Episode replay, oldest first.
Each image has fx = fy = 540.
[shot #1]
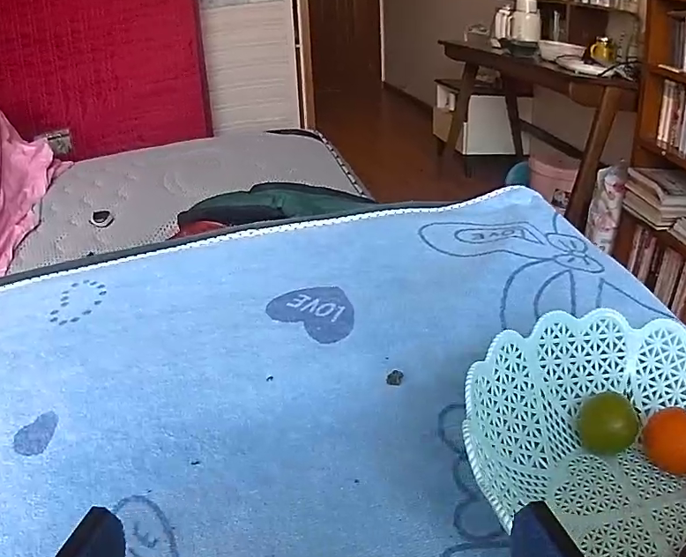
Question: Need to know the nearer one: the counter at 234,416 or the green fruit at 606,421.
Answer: the green fruit

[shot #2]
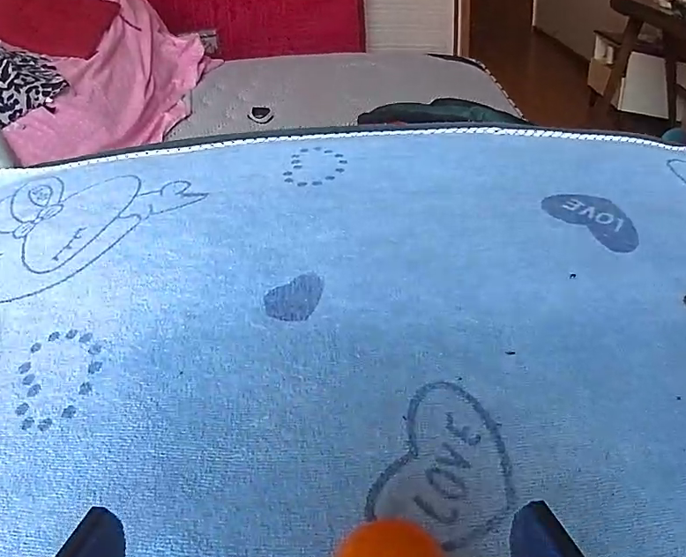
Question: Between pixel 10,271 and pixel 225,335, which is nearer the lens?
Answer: pixel 225,335

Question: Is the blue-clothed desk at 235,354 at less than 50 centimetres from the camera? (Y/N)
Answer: Y

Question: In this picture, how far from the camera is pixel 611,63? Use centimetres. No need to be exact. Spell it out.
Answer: two hundred fifty centimetres

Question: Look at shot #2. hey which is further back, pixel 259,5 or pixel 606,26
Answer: pixel 606,26

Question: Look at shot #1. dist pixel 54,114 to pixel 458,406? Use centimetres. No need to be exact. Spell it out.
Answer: three hundred three centimetres

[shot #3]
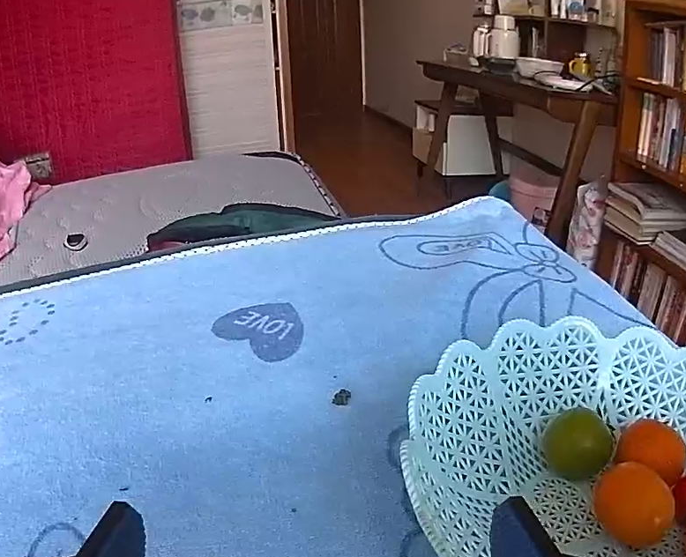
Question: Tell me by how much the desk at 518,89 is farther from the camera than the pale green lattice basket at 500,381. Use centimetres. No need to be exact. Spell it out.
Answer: one hundred fifty centimetres

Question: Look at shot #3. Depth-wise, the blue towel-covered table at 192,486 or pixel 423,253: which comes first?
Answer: the blue towel-covered table at 192,486

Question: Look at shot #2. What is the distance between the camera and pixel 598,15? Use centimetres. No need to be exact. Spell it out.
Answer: three hundred twenty-eight centimetres

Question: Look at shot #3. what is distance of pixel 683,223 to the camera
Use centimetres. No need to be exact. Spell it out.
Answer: one hundred forty-eight centimetres

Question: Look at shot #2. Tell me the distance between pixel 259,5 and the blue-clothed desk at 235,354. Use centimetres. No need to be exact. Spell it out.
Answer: two hundred eighty-eight centimetres

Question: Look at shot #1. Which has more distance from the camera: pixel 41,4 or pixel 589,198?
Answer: pixel 41,4

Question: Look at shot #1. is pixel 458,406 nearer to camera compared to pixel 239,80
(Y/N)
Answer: Y

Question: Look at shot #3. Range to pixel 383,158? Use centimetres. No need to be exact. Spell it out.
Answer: three hundred sixty-two centimetres

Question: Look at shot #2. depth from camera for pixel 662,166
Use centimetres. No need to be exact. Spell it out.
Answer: forty-two centimetres

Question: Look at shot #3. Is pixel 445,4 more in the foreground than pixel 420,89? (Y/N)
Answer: Y

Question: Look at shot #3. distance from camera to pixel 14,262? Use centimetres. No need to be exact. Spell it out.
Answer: one hundred thirty-six centimetres

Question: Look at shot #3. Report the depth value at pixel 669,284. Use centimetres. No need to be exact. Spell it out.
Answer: one hundred fifty-one centimetres

